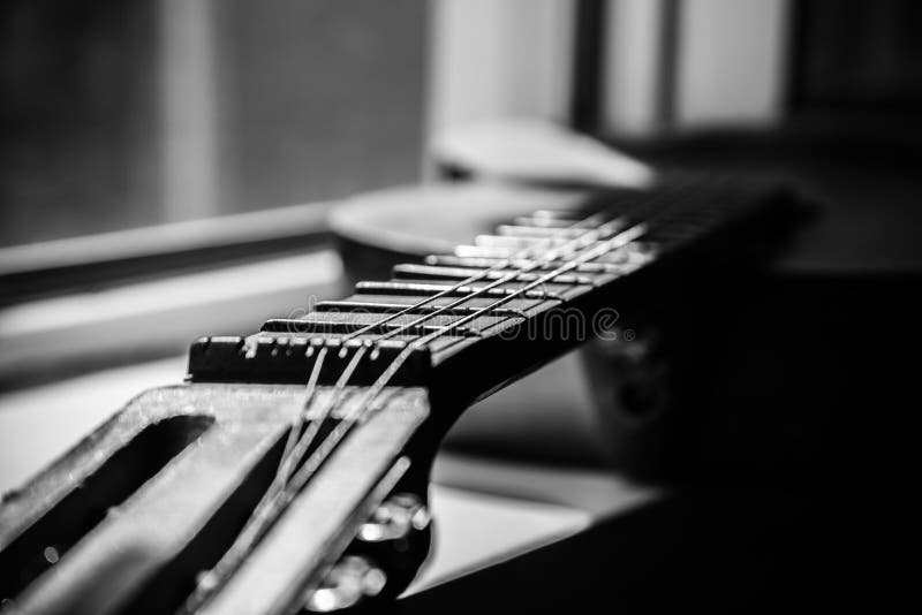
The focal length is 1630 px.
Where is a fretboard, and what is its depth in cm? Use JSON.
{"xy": [507, 289], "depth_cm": 51.9}
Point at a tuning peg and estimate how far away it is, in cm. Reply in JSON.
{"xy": [395, 519], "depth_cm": 39.2}
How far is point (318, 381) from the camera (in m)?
0.437
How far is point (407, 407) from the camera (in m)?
0.423
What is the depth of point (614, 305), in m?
0.537
